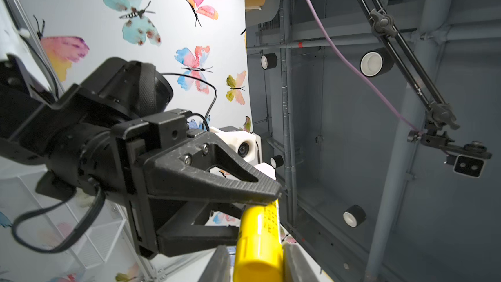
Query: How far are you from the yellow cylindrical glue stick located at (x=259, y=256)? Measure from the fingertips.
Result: Approximately 0.010 m
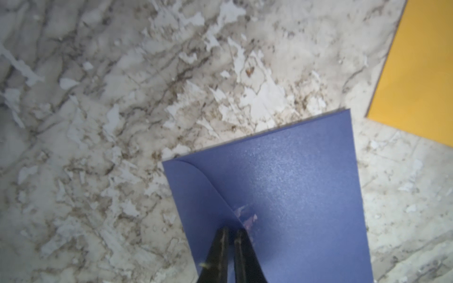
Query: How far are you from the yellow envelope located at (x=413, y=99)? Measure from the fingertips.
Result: Approximately 0.128 m
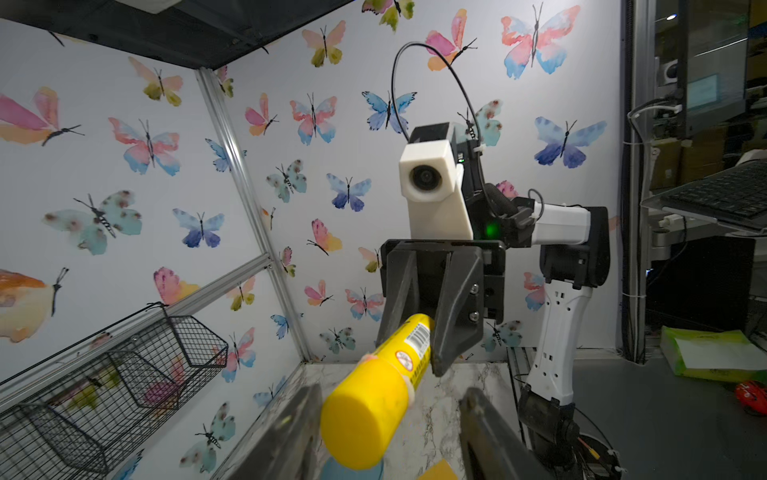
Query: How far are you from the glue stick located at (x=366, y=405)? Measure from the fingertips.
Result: Approximately 0.013 m
